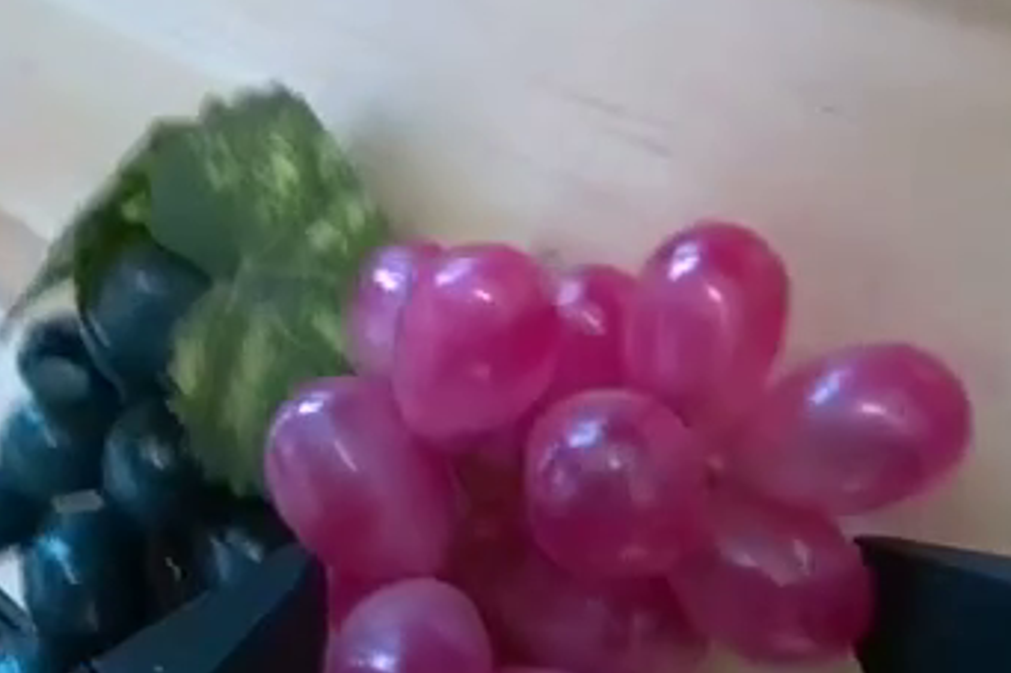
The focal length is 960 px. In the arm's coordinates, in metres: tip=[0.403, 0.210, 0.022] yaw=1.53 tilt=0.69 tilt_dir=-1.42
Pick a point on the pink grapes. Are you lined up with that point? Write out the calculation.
Pink grapes: at (570, 520)
Going straight down, the gripper lands at: (593, 577)
Error right in the image ≈ 0.002 m
Error up in the image ≈ 0.013 m
Image right, in the arm's axes = (cos(yaw), sin(yaw)) = (cos(1.53), sin(1.53)) = (0.041, 0.999)
Image up, in the arm's axes = (-sin(yaw), cos(yaw)) = (-0.999, 0.041)
Move = error right × image right + error up × image up = 0.002 × (0.041, 0.999) + 0.013 × (-0.999, 0.041) = (-0.013, 0.003) m
New position = tip + move = (0.403, 0.210) + (-0.013, 0.003) = (0.390, 0.213) m
Length of the move = √((-0.013)² + 0.003²) = 0.013 m
Lined up (within 0.02 m)? 0.013 < 0.02, so yes
